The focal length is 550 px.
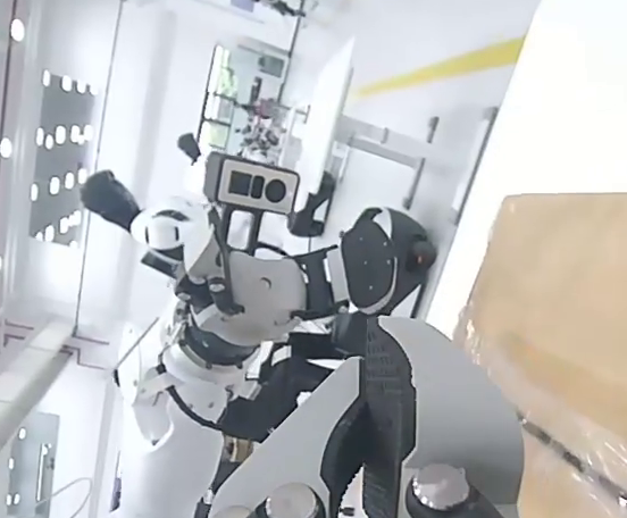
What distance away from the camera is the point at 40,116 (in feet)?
22.768

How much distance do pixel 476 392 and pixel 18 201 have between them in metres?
7.699

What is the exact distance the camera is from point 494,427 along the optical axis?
0.294ft

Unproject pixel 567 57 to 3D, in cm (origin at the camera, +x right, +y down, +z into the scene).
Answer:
(29.1, -23.5, 63.7)

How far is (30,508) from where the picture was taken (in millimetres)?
6230

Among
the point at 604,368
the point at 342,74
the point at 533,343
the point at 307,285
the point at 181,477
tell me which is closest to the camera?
the point at 604,368

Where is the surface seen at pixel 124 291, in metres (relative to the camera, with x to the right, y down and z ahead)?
(-2.325, 0.406, 6.917)

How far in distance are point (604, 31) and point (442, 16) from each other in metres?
2.597

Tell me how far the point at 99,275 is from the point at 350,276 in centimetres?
702.7

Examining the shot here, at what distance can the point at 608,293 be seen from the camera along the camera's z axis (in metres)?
0.220

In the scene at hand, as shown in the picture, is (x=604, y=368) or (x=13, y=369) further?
(x=13, y=369)

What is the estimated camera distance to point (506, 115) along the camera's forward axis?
0.758 m

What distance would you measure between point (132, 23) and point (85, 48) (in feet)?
2.009

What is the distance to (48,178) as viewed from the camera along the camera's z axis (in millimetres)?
7000

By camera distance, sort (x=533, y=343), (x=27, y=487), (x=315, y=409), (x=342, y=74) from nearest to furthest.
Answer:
1. (x=315, y=409)
2. (x=533, y=343)
3. (x=342, y=74)
4. (x=27, y=487)

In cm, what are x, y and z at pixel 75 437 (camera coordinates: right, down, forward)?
(-283.2, 208.7, 639.5)

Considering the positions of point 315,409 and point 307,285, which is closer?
point 315,409

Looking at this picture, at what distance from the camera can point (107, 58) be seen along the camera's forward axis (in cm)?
701.4

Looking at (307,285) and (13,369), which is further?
(13,369)

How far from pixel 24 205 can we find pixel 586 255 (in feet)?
24.918

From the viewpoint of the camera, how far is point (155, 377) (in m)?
0.437

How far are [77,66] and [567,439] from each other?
7.696 metres

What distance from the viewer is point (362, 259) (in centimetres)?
36.6
